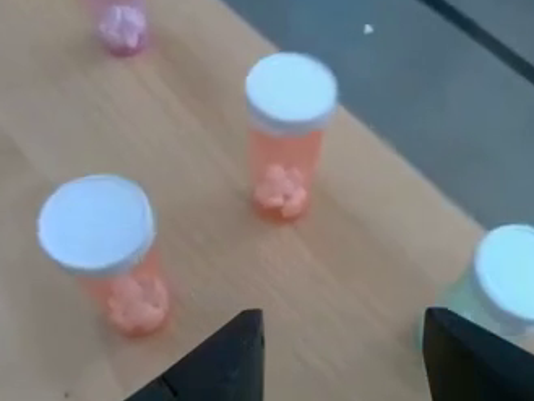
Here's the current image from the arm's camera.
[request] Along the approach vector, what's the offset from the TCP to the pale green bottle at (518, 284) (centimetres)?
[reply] about 2.1 cm
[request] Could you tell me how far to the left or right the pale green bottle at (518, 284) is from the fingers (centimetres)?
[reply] 4.2 cm to the right
